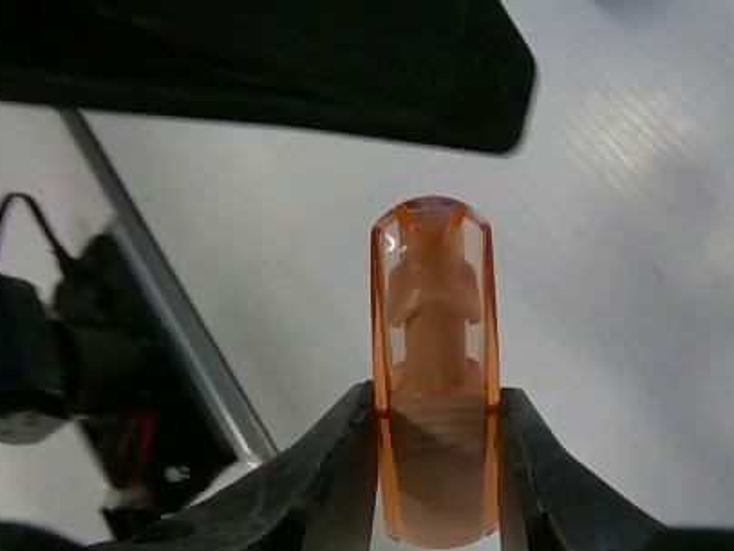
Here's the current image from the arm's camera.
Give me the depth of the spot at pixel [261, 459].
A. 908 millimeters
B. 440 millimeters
B
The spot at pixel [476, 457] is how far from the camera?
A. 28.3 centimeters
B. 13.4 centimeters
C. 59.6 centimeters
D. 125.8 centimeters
B
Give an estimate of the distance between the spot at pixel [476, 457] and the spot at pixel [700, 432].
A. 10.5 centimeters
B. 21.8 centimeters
B
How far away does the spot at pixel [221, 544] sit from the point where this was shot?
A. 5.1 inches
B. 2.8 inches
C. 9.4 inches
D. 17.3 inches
B
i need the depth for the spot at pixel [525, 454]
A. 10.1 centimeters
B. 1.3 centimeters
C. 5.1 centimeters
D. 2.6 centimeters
A
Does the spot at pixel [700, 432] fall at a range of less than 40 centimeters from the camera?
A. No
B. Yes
B
